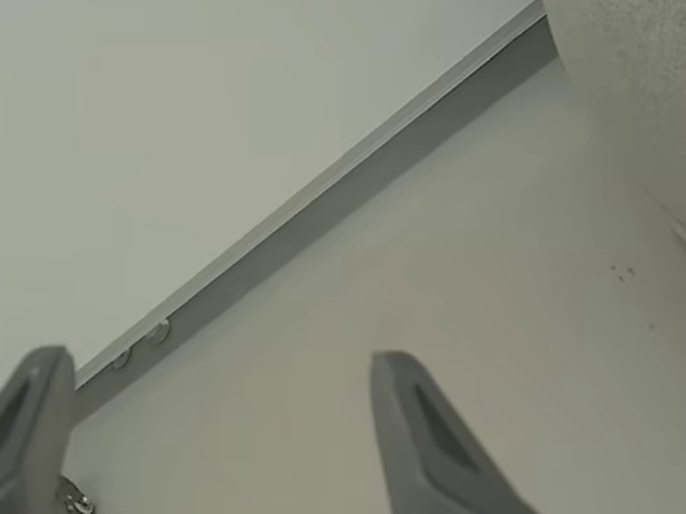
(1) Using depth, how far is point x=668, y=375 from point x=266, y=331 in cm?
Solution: Roughly 42.1 centimetres in a straight line.
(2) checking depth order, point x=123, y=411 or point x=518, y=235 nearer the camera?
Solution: Point x=518, y=235 is nearer.
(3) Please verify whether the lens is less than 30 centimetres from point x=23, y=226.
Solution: No.
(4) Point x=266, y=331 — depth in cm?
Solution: Somewhere near 84.2 centimetres.
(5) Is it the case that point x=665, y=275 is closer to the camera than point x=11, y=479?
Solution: No.
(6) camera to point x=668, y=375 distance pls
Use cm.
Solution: 55.9 centimetres from the camera.
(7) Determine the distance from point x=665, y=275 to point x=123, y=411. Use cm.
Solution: Looks like 63.8 centimetres.
